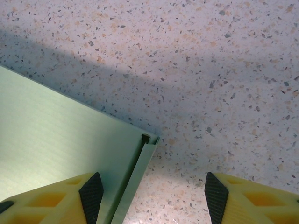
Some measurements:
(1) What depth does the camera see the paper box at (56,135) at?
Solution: 102 mm.
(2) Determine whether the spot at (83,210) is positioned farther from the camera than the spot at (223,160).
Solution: Nope.
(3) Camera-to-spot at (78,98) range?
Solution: 143 mm.
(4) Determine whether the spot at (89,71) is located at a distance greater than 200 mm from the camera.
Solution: Nope.
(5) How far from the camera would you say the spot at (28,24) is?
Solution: 155 mm.
